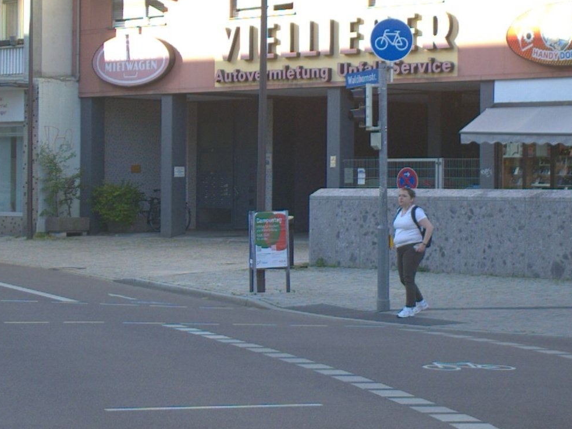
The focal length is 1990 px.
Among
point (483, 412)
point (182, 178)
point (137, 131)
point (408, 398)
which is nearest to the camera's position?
point (483, 412)

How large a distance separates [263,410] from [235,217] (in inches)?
1521

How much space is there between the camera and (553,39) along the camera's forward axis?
41.1 metres

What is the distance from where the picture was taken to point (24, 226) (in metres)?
51.7

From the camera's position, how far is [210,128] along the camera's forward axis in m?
54.1

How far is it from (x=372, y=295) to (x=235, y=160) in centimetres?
2084

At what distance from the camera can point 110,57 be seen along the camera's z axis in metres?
51.3

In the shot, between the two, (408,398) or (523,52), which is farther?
(523,52)

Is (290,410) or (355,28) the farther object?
(355,28)

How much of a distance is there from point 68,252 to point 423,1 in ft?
37.8

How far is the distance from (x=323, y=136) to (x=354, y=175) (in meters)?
7.37

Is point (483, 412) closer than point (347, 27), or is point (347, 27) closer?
point (483, 412)

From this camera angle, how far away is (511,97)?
139 feet

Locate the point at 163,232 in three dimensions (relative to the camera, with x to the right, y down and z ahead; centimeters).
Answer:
(-318, 46, 5154)

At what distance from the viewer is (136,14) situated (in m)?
50.8

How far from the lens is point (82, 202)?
50716mm

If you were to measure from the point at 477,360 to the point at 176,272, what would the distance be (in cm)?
2075

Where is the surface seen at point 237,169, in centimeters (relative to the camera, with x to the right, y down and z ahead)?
(-134, -123, 5521)

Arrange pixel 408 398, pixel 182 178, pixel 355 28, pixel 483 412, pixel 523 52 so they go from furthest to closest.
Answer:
pixel 182 178, pixel 355 28, pixel 523 52, pixel 408 398, pixel 483 412

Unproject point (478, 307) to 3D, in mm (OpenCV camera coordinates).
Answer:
(2885, 1389, 30179)

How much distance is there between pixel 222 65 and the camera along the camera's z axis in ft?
158

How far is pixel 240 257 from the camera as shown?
151 feet

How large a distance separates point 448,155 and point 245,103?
5017 mm
